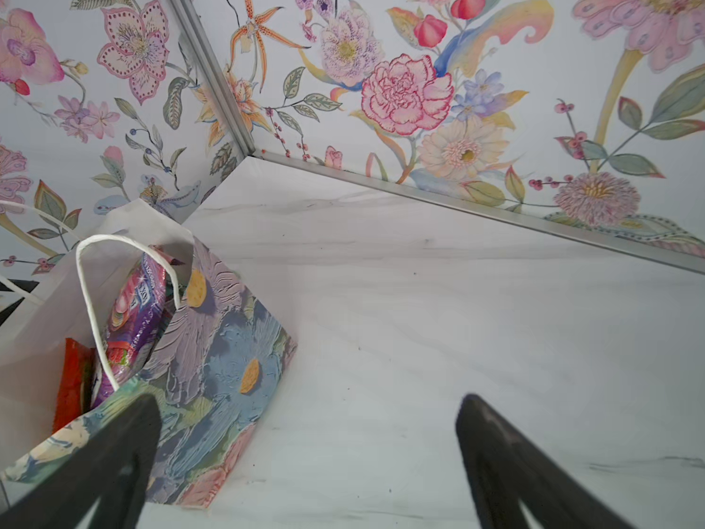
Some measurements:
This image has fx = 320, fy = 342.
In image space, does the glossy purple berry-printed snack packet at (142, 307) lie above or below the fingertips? Above
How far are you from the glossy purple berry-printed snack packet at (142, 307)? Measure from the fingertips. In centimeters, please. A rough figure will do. Approx. 23 cm
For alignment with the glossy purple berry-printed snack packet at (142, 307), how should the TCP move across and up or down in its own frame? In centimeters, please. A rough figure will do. Left: 14 cm; down: 9 cm
